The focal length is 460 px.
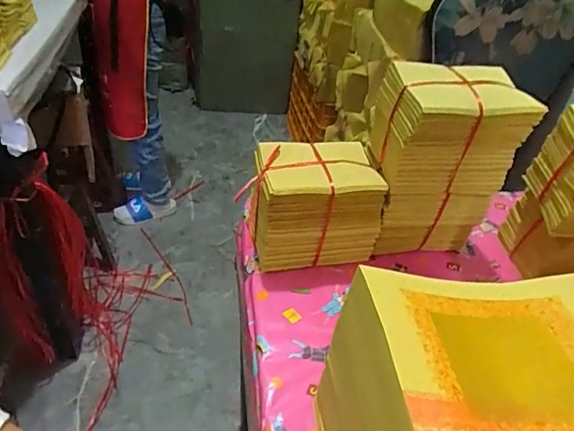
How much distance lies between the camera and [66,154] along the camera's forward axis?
143.9 cm

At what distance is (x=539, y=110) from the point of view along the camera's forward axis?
1.770 feet

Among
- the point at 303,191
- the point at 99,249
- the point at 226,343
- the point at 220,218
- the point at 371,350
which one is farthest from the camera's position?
the point at 220,218

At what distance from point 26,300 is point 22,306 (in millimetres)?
18

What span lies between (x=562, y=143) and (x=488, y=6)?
725mm

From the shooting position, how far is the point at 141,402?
4.107ft

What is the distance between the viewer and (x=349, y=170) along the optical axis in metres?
0.614

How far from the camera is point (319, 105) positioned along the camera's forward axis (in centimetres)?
186.5

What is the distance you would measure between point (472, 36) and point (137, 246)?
1268 millimetres

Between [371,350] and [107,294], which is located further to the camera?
[107,294]

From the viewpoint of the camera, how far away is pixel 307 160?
0.625 meters

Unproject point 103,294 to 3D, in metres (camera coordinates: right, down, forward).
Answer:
(-0.584, 0.253, 1.462)

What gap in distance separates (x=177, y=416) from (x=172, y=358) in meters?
0.182

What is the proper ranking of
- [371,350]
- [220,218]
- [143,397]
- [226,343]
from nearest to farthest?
[371,350] < [143,397] < [226,343] < [220,218]

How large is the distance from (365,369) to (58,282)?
1048mm

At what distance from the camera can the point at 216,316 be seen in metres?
1.492

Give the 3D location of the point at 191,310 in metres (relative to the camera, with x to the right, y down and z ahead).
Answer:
(-0.313, 0.313, 1.506)

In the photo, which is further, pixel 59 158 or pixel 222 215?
pixel 222 215

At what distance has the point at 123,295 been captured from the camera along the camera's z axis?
4.890 ft

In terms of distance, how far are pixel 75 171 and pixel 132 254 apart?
1.153ft

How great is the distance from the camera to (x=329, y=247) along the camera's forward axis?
0.635 metres

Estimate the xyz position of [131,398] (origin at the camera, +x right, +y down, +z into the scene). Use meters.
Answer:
(-0.426, 0.503, 1.259)

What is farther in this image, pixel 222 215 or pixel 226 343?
pixel 222 215
